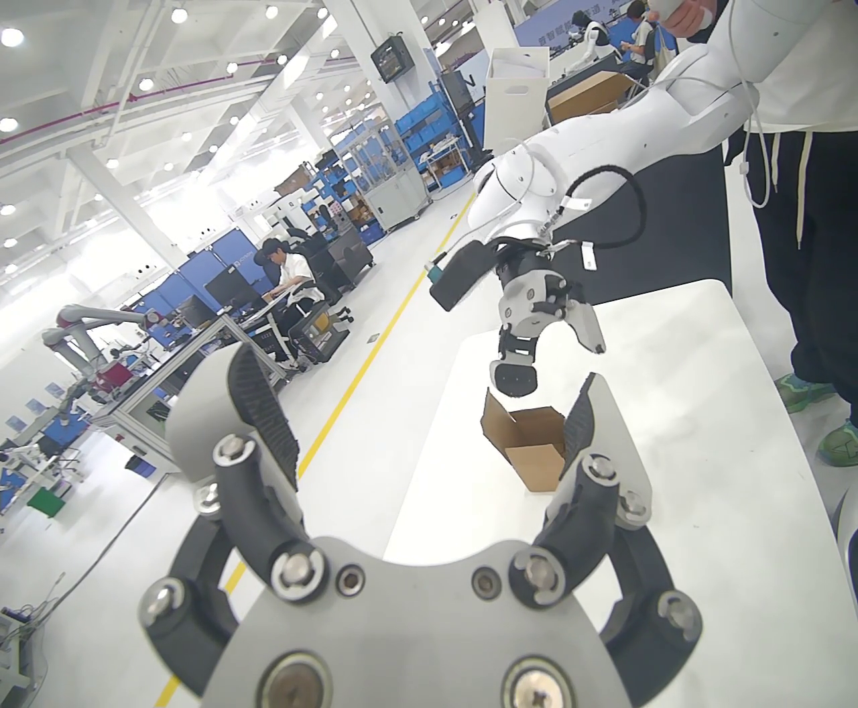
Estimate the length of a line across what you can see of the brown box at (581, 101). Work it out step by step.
Physical size ≈ 24.2 cm
Opposite edges: (551, 116), (630, 79)
Size in the image = √((630 - 551)² + (116 - 79)²) = 87 px
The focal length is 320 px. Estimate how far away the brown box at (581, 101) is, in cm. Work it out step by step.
Depth = focal length × physical size / size in the image = 320 × 24.2 / 87 = 89.0 cm
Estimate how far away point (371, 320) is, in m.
3.455
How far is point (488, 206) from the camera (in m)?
0.397
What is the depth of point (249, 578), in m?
1.630
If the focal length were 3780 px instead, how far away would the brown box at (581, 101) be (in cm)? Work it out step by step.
Depth = focal length × physical size / size in the image = 3780 × 24.2 / 87 = 1051.4 cm
